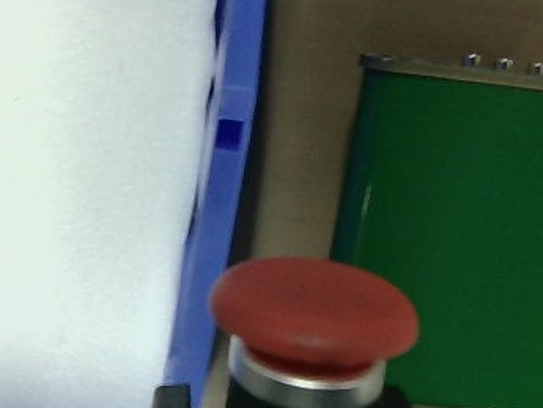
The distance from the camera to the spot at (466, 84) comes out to 12.1 in.
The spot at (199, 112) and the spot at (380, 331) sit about 8.7 in from each other.
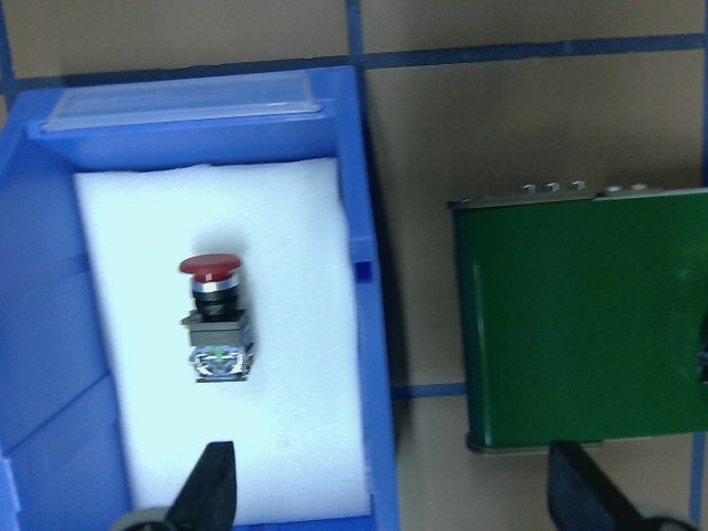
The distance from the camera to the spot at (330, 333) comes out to 13.4 in.
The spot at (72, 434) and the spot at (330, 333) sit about 6.5 in from each other.
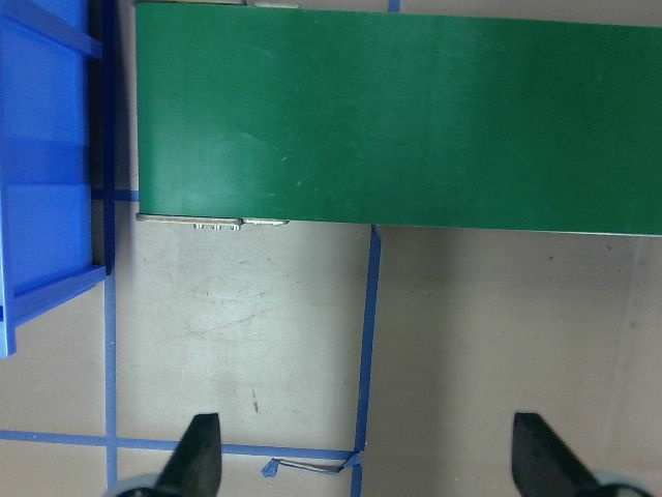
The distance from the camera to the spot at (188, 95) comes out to 13.6 in.
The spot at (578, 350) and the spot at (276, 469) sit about 12.2 in from each other.
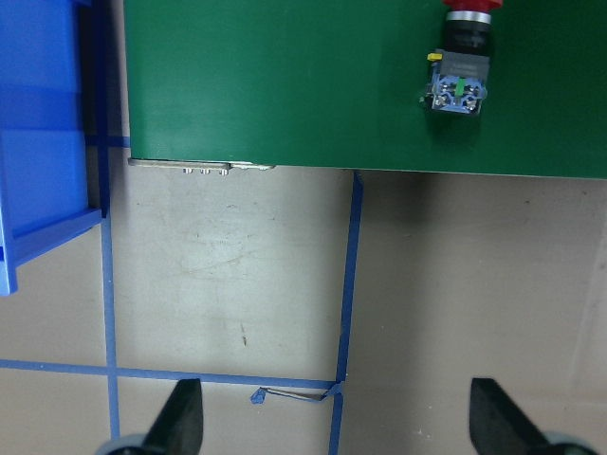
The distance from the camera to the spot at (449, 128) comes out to 13.1 in.
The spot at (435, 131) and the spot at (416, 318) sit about 7.8 in from each other.
